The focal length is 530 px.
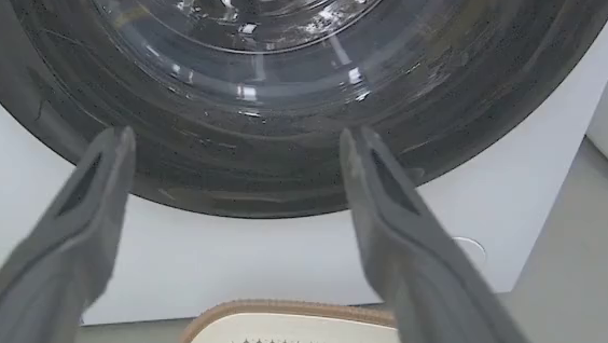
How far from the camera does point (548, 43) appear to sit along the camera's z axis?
0.42m

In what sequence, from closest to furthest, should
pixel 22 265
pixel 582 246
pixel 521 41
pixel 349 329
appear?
pixel 22 265, pixel 521 41, pixel 349 329, pixel 582 246

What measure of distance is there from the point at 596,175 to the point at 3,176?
2.946 feet

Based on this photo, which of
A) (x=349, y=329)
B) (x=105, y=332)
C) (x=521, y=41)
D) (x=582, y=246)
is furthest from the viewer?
(x=582, y=246)

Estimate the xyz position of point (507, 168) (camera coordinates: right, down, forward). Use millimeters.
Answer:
(202, -4, 556)

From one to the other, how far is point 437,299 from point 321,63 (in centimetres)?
42.5

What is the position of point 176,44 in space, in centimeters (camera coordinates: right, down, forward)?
(-11.1, -10.8, 43.5)

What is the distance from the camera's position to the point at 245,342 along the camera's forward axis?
1.784 feet

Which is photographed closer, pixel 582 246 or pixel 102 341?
pixel 102 341

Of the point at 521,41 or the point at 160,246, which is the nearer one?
the point at 521,41

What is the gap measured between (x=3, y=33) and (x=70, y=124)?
87 mm

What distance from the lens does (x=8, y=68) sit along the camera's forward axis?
0.36 meters

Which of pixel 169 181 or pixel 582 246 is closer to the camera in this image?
pixel 169 181

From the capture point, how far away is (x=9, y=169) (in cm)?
46.0

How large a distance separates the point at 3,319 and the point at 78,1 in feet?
1.19

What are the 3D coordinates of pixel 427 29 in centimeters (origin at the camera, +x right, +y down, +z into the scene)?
(10.4, -12.1, 45.2)

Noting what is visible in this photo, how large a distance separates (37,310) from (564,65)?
1.442 feet

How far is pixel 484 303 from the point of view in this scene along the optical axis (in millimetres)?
68

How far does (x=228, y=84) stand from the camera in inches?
18.36

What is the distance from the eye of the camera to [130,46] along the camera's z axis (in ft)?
1.36

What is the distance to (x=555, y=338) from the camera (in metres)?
0.70

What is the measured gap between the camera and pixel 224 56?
0.46 m

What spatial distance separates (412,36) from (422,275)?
0.41 m
